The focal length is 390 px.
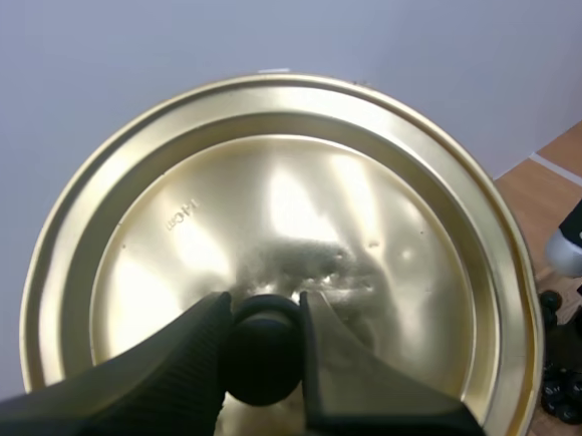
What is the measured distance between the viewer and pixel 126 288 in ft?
0.474

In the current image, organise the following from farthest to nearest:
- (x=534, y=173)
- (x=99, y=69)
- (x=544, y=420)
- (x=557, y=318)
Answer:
(x=534, y=173) → (x=557, y=318) → (x=544, y=420) → (x=99, y=69)

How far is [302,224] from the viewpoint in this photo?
138 mm

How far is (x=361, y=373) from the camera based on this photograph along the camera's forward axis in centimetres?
6.7

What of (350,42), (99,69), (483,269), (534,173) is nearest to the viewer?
(483,269)

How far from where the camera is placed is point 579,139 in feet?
1.812

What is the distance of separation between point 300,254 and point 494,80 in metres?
0.426

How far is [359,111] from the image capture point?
5.04 inches

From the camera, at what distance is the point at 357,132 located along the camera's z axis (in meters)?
0.131

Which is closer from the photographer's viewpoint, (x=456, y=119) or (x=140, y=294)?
(x=140, y=294)

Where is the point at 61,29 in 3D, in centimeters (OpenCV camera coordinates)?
(-14.1, -11.6, 24.1)

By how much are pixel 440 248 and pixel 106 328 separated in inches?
4.87

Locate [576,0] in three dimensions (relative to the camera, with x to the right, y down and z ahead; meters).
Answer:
(0.328, -0.251, 0.427)

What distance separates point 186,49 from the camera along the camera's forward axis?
0.922 ft

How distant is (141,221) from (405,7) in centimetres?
31.6

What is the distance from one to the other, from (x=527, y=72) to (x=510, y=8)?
0.333 feet

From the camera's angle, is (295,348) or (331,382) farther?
(295,348)

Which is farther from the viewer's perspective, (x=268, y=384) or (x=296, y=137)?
(x=296, y=137)

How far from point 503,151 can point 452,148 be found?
484 mm

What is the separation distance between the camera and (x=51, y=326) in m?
0.138

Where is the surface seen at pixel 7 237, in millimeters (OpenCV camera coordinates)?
(-215, 14, 304)

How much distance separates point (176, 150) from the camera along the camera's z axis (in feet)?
0.455

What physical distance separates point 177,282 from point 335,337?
7.5 centimetres
